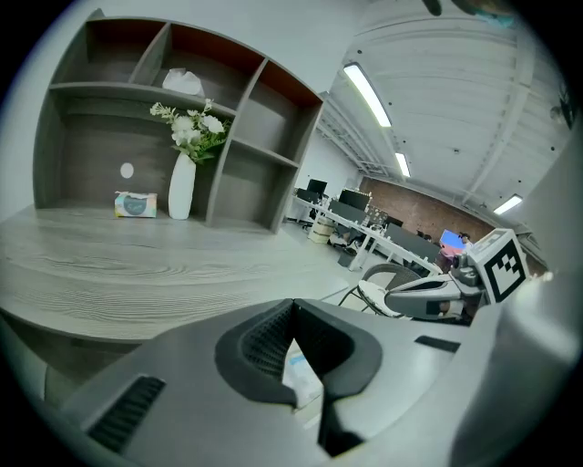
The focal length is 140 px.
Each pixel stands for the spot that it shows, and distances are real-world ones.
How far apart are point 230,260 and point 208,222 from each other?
17.4cm

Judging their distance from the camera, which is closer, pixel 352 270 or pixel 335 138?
pixel 352 270

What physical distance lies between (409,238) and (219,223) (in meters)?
2.204

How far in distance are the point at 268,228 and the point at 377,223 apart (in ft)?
7.510

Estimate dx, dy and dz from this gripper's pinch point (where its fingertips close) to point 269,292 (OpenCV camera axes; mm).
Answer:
(-52, 53, 128)

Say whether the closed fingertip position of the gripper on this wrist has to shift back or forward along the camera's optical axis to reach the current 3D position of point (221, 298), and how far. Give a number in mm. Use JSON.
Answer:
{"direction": "forward", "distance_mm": 76}

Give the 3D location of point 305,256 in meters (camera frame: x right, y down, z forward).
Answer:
(0.040, 0.074, 0.440)

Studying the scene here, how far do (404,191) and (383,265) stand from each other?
4.486m

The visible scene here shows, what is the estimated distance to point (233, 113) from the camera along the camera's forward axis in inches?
10.68

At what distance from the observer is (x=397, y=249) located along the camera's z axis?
5.501ft

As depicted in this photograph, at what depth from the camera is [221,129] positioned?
0.912 feet

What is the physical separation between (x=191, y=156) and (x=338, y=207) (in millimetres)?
2564

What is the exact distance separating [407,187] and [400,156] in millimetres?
2059

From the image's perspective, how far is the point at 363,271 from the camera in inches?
97.74

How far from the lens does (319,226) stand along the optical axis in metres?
2.992

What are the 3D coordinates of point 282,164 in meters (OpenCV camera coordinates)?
(-0.040, -0.267, 0.492)

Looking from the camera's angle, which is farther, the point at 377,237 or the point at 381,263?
the point at 381,263

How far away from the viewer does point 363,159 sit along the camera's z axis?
3.969 m

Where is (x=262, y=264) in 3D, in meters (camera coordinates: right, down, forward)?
(-0.072, 0.071, 0.317)

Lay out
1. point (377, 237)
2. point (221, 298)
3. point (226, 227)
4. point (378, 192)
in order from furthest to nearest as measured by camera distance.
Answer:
point (378, 192) → point (377, 237) → point (226, 227) → point (221, 298)

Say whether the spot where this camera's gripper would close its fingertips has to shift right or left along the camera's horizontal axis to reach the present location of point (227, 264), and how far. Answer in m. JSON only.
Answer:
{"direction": "left", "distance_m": 0.144}

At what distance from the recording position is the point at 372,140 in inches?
111.24

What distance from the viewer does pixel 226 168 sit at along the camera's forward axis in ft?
1.408

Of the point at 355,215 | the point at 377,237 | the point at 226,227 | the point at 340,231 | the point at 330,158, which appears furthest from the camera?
the point at 330,158

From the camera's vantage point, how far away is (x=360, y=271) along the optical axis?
8.067 feet

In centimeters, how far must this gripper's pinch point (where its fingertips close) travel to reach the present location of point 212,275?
19.0
